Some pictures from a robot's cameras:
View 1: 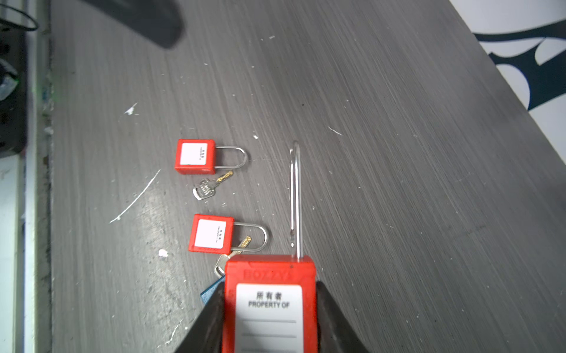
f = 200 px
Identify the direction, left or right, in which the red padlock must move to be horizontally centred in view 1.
right
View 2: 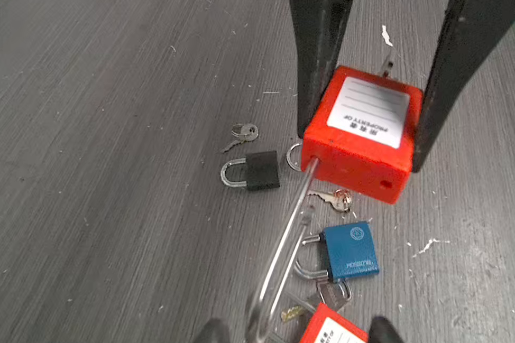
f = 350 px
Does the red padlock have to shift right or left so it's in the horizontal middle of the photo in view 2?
left
